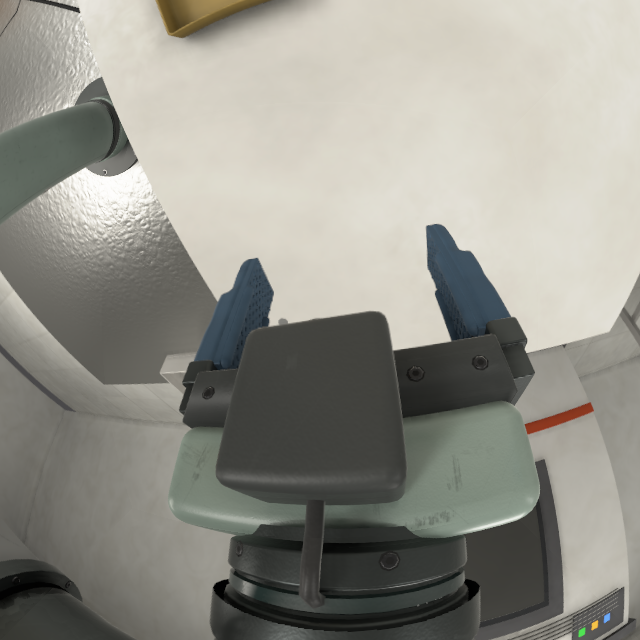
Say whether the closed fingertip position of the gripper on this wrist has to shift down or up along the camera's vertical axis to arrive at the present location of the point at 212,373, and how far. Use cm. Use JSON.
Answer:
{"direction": "down", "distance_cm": 5.1}

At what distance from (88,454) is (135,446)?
120.7cm

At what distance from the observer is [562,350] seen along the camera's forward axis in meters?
1.467

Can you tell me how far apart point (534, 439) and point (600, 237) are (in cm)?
146.1

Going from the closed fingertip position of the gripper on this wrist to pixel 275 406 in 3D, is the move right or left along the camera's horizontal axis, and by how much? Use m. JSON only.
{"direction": "left", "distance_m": 0.021}

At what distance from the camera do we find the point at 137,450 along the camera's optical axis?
2829mm

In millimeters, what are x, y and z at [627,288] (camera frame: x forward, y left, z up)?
(332, -671, 69)

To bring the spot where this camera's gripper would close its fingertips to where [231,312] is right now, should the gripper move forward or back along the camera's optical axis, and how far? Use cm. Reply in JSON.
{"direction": "back", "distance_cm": 3.1}

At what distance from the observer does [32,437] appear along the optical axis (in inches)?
110.28

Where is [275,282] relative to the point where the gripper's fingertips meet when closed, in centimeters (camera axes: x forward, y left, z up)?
(23.9, 7.8, 2.0)

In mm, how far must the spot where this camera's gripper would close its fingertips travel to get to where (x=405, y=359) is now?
95

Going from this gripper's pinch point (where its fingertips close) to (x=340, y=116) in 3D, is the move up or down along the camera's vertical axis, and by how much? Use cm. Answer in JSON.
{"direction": "up", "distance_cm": 17.4}

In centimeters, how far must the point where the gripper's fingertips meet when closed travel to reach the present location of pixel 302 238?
20.2

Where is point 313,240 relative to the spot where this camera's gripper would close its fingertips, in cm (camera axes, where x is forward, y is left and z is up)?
(18.8, 2.2, 6.7)

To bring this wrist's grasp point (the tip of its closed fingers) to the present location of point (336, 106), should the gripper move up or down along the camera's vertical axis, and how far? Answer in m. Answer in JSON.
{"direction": "up", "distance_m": 0.182}

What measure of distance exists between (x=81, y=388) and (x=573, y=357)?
5.644 meters

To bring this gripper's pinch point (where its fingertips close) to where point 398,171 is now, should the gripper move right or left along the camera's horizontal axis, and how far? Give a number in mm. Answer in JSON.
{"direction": "right", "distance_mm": 74}

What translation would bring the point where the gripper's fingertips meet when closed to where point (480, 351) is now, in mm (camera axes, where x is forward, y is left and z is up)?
(-89, -29, -42)

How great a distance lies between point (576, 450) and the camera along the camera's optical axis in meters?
1.007

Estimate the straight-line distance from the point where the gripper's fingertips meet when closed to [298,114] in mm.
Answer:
196
